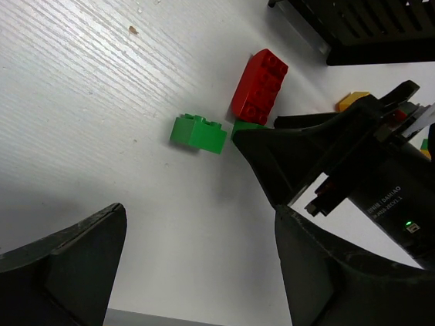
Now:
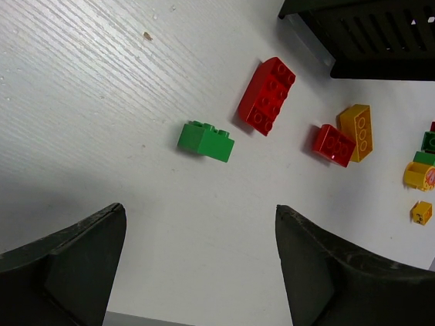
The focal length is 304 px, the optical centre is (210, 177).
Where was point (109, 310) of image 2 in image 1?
[111, 308]
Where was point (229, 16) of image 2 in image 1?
[216, 6]
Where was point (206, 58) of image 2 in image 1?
[195, 50]
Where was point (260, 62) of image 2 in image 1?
[250, 56]
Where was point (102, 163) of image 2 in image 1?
[94, 160]
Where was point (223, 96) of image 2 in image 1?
[214, 88]
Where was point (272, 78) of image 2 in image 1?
[263, 70]
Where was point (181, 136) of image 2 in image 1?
[173, 129]
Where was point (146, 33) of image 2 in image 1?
[131, 27]
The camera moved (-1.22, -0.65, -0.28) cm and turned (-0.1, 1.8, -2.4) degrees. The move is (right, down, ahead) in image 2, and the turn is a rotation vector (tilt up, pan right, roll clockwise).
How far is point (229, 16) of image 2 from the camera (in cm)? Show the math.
In image 1: (216, 6)
Lens distortion: small
With the camera's turn undone = (216, 6) rotated by (0.1, -1.8, 2.4) degrees = (214, 6)
Shift in x = 214 − 229 = -15 px
Pixels from centre = 214 − 210 = 4 px
Depth = (focal length × move right − pixels from centre × move ahead) / shift = (304 × (-1.22) − 4 × (-0.28)) / (-15) = (-370.88 − (-1.12)) / (-15) = -369.76 / (-15) = 24.7 cm
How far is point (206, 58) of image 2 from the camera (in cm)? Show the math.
In image 1: (195, 50)
Lens distortion: small
With the camera's turn undone = (195, 50) rotated by (0.1, -1.8, 2.4) degrees = (191, 48)
Shift in x = 191 − 206 = -15 px
Pixels from centre = 191 − 210 = -19 px
Depth = (focal length × move right − pixels from centre × move ahead) / shift = (304 × (-1.22) − (-19) × (-0.28)) / (-15) = (-370.88 − 5.32) / (-15) = -376.2 / (-15) = 25.1 cm
